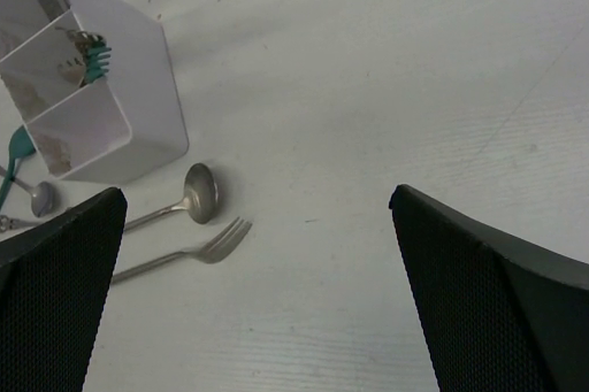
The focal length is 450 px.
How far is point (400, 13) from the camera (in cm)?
33.1
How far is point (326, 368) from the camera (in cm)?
30.6
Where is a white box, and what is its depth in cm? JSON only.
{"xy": [107, 130], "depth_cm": 39.7}
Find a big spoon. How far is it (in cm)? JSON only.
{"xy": [199, 201], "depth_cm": 35.7}
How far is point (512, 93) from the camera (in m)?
0.285
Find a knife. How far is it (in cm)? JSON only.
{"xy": [53, 6], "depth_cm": 33.6}
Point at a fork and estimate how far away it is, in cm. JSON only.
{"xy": [220, 247], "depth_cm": 36.2}
